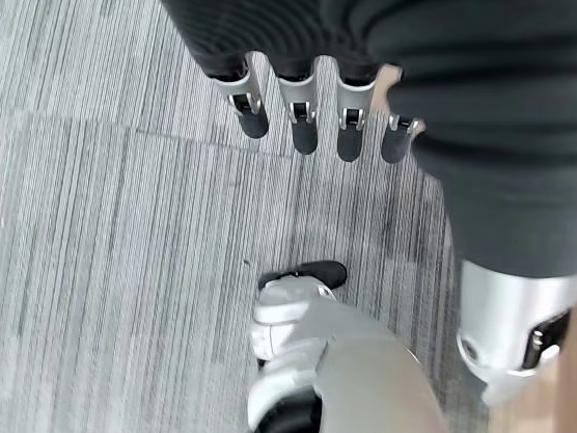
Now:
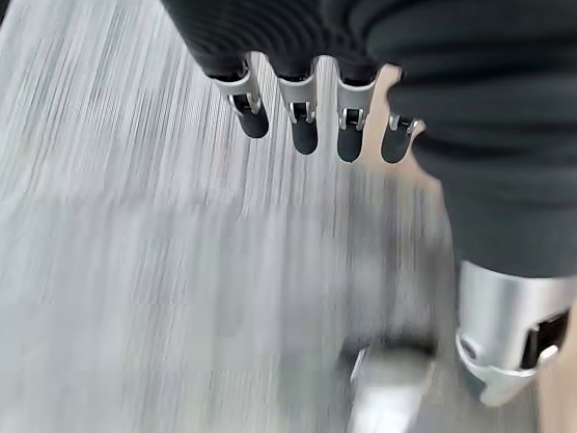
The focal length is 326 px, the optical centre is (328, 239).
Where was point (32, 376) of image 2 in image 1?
[56, 282]
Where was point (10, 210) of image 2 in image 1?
[19, 119]
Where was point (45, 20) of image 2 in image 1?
out of view
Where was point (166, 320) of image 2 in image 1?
[185, 239]
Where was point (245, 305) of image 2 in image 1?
[258, 231]
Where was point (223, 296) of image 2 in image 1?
[238, 221]
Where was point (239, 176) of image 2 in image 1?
hidden
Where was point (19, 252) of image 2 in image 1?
[32, 164]
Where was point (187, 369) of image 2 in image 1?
[205, 283]
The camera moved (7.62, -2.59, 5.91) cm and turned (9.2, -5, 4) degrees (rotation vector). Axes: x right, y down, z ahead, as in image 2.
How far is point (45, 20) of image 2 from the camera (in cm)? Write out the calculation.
In image 1: out of view, so can't triangulate
Estimated depth: about 74.0 cm
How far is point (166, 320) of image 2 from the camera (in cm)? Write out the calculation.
In image 1: (185, 239)
Lens distortion: small
Corrected for the turn = (185, 239) rotated by (-9.2, 5, -4) degrees = (218, 300)
Parallax in x = 218 - 166 = 52 px
Pixels from centre = 218 - 328 = -110 px
Depth = (focal length * move right - pixels from centre * move ahead) / parallax = (326 * 7.62 - (-110) * 5.91) / 52 = (2484.12 - (-650.1)) / 52 = 3134.22 / 52 = 60.3 cm
